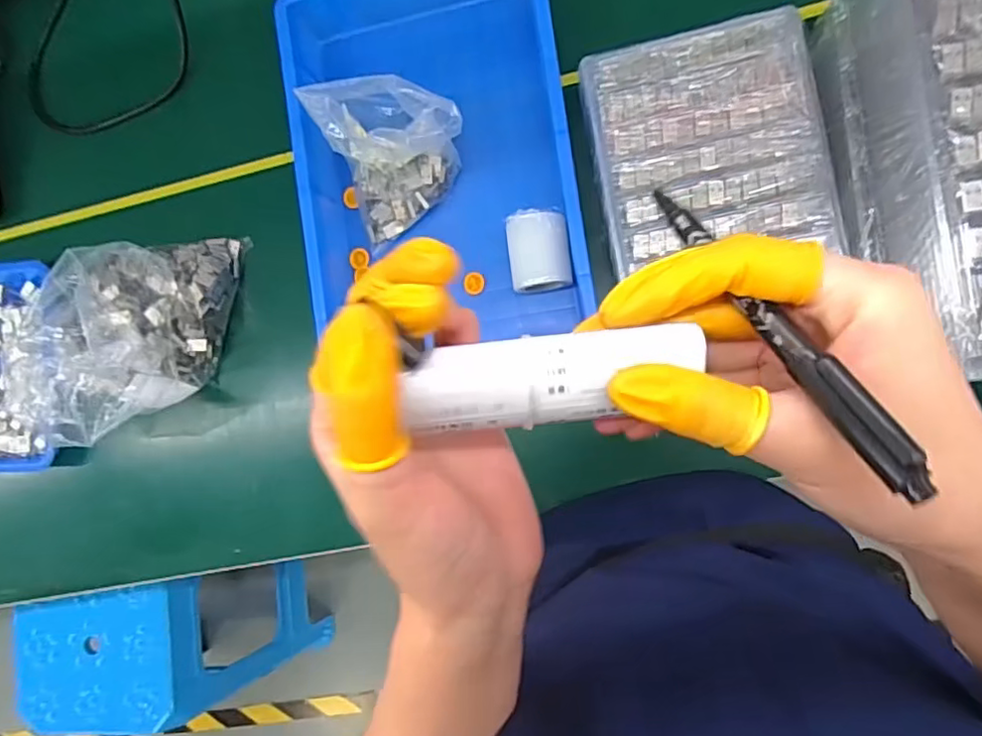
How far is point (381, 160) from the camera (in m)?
0.485
